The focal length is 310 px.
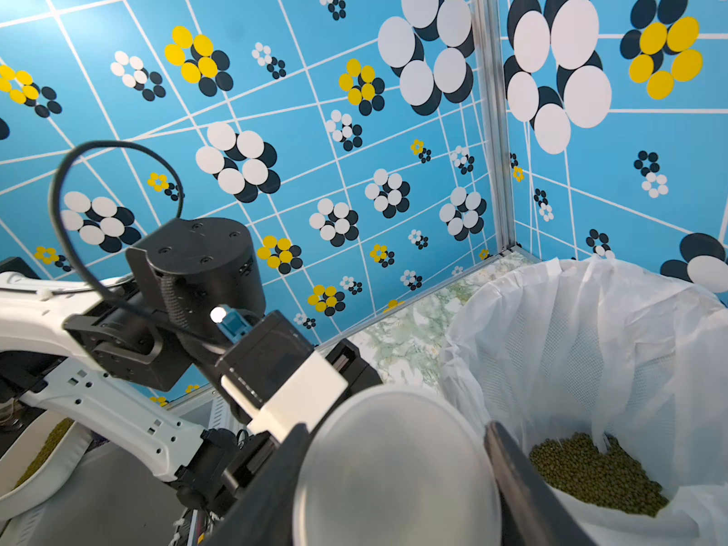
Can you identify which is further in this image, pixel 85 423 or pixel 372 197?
pixel 372 197

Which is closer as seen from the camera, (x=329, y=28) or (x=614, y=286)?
(x=614, y=286)

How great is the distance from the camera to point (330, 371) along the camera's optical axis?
0.430 ft

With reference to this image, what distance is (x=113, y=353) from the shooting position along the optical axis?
0.243 m

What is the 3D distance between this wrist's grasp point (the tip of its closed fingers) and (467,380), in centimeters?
19.0

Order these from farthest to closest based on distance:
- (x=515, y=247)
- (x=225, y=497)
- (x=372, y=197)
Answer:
(x=515, y=247) → (x=372, y=197) → (x=225, y=497)

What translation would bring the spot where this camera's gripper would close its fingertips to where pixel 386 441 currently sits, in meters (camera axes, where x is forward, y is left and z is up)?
(-0.013, 0.002, 0.006)

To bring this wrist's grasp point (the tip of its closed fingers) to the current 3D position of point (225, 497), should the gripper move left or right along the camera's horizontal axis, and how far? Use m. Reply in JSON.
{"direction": "left", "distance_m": 0.039}

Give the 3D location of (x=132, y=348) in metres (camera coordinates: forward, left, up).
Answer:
(0.241, 0.170, -0.052)

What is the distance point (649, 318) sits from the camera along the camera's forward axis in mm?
277

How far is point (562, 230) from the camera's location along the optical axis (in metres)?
0.650

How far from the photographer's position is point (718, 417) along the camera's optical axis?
23.2 centimetres

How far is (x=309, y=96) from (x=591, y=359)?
0.604 m

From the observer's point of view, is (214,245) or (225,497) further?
(214,245)

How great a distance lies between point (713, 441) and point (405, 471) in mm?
337

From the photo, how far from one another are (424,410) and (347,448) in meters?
0.023

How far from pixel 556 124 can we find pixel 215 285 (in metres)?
0.650

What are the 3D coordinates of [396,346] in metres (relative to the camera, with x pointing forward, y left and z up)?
(0.681, -0.077, -0.153)

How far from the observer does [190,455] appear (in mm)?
463

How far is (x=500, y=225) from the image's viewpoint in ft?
2.650

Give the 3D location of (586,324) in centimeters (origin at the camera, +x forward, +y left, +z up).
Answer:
(33.4, -25.8, -5.6)

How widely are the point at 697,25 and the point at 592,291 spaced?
1.080ft

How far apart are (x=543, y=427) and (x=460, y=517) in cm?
45.1

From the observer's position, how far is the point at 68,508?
25.26 inches

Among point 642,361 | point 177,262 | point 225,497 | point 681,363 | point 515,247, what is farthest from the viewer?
point 515,247

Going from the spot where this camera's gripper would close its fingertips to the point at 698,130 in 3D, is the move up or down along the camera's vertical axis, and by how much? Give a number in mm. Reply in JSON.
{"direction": "up", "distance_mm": 224}

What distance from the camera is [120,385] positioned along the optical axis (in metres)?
0.431
